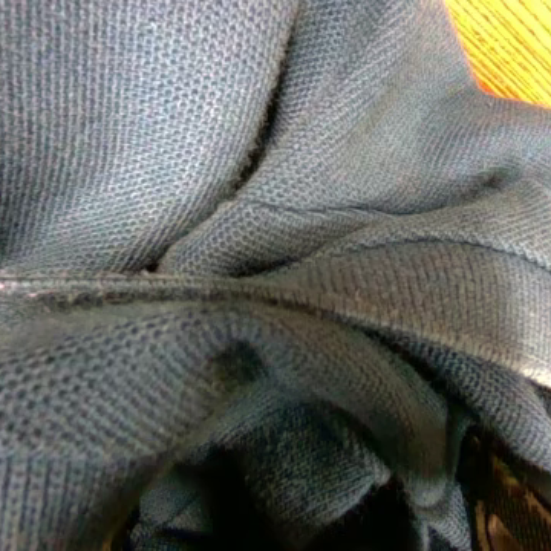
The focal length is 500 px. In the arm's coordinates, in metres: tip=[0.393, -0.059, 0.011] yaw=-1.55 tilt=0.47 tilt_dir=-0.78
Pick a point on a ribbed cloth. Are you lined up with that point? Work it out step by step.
Ribbed cloth: pixel (245, 259)
Going straight down, the gripper lands at: (294, 451)
Error right in the picture ≈ -0.008 m
Error up in the picture ≈ 0.037 m
Picture right, in the arm's axes = (cos(yaw), sin(yaw)) = (cos(-1.55), sin(-1.55)) = (0.021, -1.000)
Picture up, in the arm's axes = (-sin(yaw), cos(yaw)) = (1.000, 0.021)
Move = error right × picture right + error up × picture up = -0.008 × (0.021, -1.000) + 0.037 × (1.000, 0.021) = (0.037, 0.009) m
Target = tip + move = (0.393, -0.059) + (0.037, 0.009) = (0.430, -0.050) m
Distance to move = √(0.037² + 0.009²) = 0.038 m
Lined up (within 0.02 m)? 0.038 ≥ 0.02, so no
